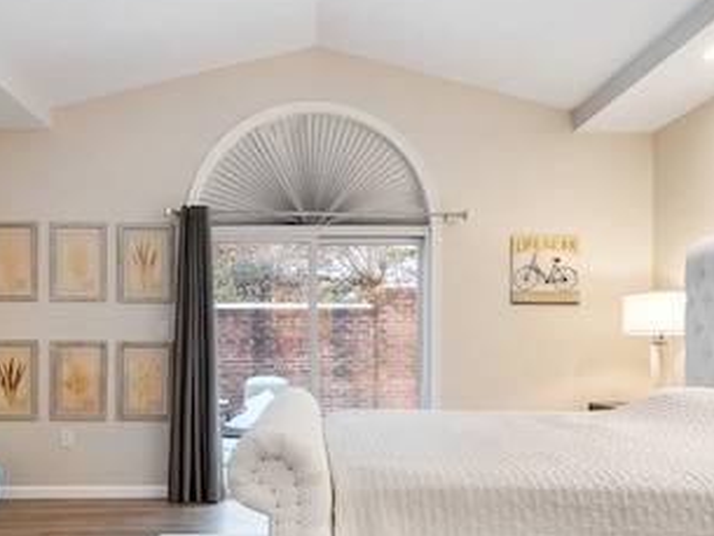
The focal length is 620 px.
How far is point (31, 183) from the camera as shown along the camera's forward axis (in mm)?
4050

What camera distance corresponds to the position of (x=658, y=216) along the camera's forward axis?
4.25 meters

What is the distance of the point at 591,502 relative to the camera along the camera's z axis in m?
1.36

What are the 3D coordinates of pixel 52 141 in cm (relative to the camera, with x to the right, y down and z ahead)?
(-201, -81, 411)

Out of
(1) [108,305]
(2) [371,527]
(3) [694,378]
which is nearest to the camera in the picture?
(2) [371,527]

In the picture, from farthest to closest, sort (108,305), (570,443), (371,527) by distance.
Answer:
(108,305), (570,443), (371,527)

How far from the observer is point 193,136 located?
420cm

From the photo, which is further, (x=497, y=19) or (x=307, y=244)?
(x=307, y=244)

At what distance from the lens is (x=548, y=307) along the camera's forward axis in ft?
13.9

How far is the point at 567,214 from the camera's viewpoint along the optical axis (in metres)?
4.31

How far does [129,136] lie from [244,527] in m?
2.61

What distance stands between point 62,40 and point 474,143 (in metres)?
2.55

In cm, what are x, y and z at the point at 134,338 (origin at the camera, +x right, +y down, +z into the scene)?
(-148, 47, 399)

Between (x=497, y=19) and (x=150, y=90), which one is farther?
(x=150, y=90)

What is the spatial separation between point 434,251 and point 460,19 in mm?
1339

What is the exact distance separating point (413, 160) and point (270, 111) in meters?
0.99

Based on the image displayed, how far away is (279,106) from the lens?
4267mm

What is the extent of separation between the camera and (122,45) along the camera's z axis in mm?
3675

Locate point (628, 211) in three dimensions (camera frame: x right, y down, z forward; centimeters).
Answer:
(176, -33, 433)

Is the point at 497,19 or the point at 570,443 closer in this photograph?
the point at 570,443

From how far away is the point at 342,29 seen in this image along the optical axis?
4057 mm

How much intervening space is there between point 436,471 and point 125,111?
3.59 m

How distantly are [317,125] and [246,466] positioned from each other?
10.8ft
